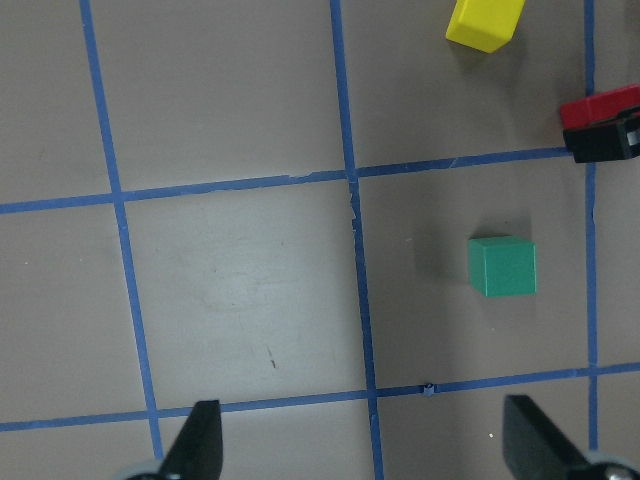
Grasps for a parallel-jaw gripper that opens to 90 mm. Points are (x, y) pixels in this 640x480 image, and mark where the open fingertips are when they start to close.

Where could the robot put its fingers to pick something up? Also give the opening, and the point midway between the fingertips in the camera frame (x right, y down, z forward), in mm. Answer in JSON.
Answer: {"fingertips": [[456, 251], [540, 268]], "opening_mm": 87, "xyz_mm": [175, 18, 462]}

